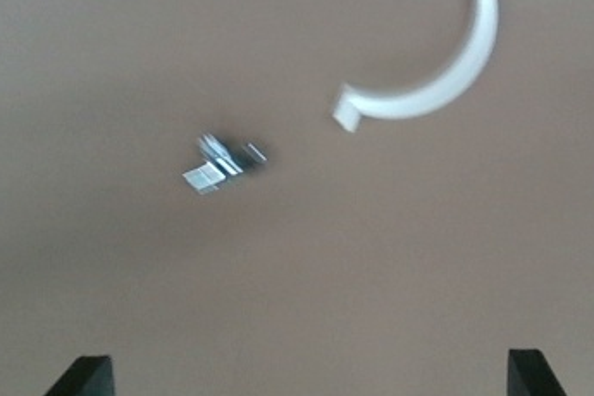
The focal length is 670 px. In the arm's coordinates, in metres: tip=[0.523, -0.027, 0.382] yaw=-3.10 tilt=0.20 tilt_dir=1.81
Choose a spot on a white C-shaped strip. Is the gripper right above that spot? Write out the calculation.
White C-shaped strip: pixel (460, 73)
Spot straight below the gripper: (324, 59)
Gap right in the picture ≈ 0.109 m
Gap up in the picture ≈ -0.012 m
Picture right, in the arm's axes = (cos(yaw), sin(yaw)) = (cos(-3.10), sin(-3.10)) = (-0.999, -0.042)
Picture up, in the arm's axes = (-sin(yaw), cos(yaw)) = (0.042, -0.999)
Move = gap right × picture right + gap up × picture up = 0.109 × (-0.999, -0.042) + (-0.012) × (0.042, -0.999) = (-0.109, 0.007) m
Target = tip + move = (0.523, -0.027) + (-0.109, 0.007) = (0.414, -0.020) m
Length of the move = √((-0.109)² + 0.007²) = 0.109 m
Lined up (within 0.02 m)? 0.109 ≥ 0.02, so no
